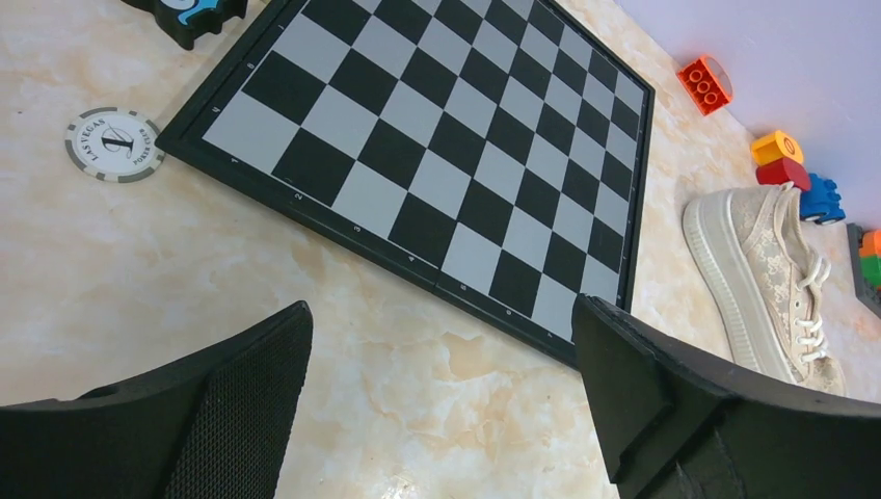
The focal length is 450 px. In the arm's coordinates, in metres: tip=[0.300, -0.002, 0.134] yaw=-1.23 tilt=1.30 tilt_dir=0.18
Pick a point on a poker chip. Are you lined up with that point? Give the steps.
Poker chip: at (113, 143)
Spot straight below the gripper: (339, 357)
Error right in the image ≈ -0.124 m
Error up in the image ≈ 0.092 m
Image right, in the arm's axes = (cos(yaw), sin(yaw)) = (cos(-1.23), sin(-1.23)) = (0.334, -0.942)
Image up, in the arm's axes = (-sin(yaw), cos(yaw)) = (0.942, 0.334)
Move = error right * image right + error up * image up = -0.124 * (0.334, -0.942) + 0.092 * (0.942, 0.334) = (0.045, 0.148) m
Goal = tip + move = (0.300, -0.002) + (0.045, 0.148) = (0.345, 0.146) m
Distance to move = sqrt(0.045^2 + 0.148^2) = 0.155 m
Lined up (within 0.02 m)? 0.155 >= 0.02, so no
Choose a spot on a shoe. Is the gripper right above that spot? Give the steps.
Shoe: at (764, 281)
Spot straight below the gripper: (339, 357)
Error right in the image ≈ 0.363 m
Error up in the image ≈ 0.089 m
Image right, in the arm's axes = (cos(yaw), sin(yaw)) = (cos(-1.23), sin(-1.23)) = (0.334, -0.942)
Image up, in the arm's axes = (-sin(yaw), cos(yaw)) = (0.942, 0.334)
Move = error right * image right + error up * image up = 0.363 * (0.334, -0.942) + 0.089 * (0.942, 0.334) = (0.205, -0.312) m
Goal = tip + move = (0.300, -0.002) + (0.205, -0.312) = (0.505, -0.314) m
Distance to move = sqrt(0.205^2 + (-0.312)^2) = 0.373 m
Lined up (within 0.02 m)? 0.373 >= 0.02, so no
